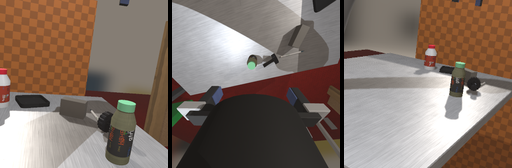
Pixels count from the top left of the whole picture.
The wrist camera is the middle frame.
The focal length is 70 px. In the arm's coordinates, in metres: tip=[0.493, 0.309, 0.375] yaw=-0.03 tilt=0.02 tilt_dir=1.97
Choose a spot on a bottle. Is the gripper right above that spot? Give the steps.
Bottle: pixel (252, 62)
Where the gripper would land: (256, 55)
Offset right in the picture ≈ -0.014 m
Offset up in the picture ≈ -0.005 m
Picture right, in the arm's axes = (cos(yaw), sin(yaw)) = (cos(-0.03), sin(-0.03)) = (1.000, -0.030)
Picture up, in the arm's axes = (-sin(yaw), cos(yaw)) = (0.030, 1.000)
Move = offset right · picture right + offset up · picture up = -0.014 · (1.000, -0.030) + (-0.005) · (0.030, 1.000) = (-0.014, -0.005) m
Target = tip + move = (0.493, 0.309) + (-0.014, -0.005) = (0.479, 0.304) m
Length of the move = √((-0.014)² + (-0.005)²) = 0.015 m
Lined up (within 0.02 m)? 0.015 < 0.02, so yes
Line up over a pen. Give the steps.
Pen: pixel (291, 54)
Where the gripper would land: (256, 55)
Offset right in the picture ≈ 0.170 m
Offset up in the picture ≈ 0.010 m
Picture right, in the arm's axes = (cos(yaw), sin(yaw)) = (cos(-0.03), sin(-0.03)) = (1.000, -0.030)
Picture up, in the arm's axes = (-sin(yaw), cos(yaw)) = (0.030, 1.000)
Move = offset right · picture right + offset up · picture up = 0.170 · (1.000, -0.030) + 0.010 · (0.030, 1.000) = (0.170, 0.005) m
Target = tip + move = (0.493, 0.309) + (0.170, 0.005) = (0.663, 0.314) m
Length of the move = √(0.170² + 0.005²) = 0.170 m
Already lined up (within 0.02 m)? 0.170 ≥ 0.02, so no
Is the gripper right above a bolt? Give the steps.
Bolt: pixel (273, 59)
Where the gripper would land: (256, 55)
Offset right in the picture ≈ 0.079 m
Offset up in the picture ≈ -0.008 m
Picture right, in the arm's axes = (cos(yaw), sin(yaw)) = (cos(-0.03), sin(-0.03)) = (1.000, -0.030)
Picture up, in the arm's axes = (-sin(yaw), cos(yaw)) = (0.030, 1.000)
Move = offset right · picture right + offset up · picture up = 0.079 · (1.000, -0.030) + (-0.008) · (0.030, 1.000) = (0.079, -0.010) m
Target = tip + move = (0.493, 0.309) + (0.079, -0.010) = (0.572, 0.299) m
Length of the move = √(0.079² + (-0.010)²) = 0.080 m
Lined up (within 0.02 m)? 0.080 ≥ 0.02, so no
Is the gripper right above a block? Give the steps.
Block: pixel (298, 35)
Where the gripper would land: (256, 55)
Offset right in the picture ≈ 0.159 m
Offset up in the picture ≈ 0.082 m
Picture right, in the arm's axes = (cos(yaw), sin(yaw)) = (cos(-0.03), sin(-0.03)) = (1.000, -0.030)
Picture up, in the arm's axes = (-sin(yaw), cos(yaw)) = (0.030, 1.000)
Move = offset right · picture right + offset up · picture up = 0.159 · (1.000, -0.030) + 0.082 · (0.030, 1.000) = (0.161, 0.077) m
Target = tip + move = (0.493, 0.309) + (0.161, 0.077) = (0.654, 0.386) m
Length of the move = √(0.161² + 0.077²) = 0.178 m
Lined up (within 0.02 m)? 0.178 ≥ 0.02, so no
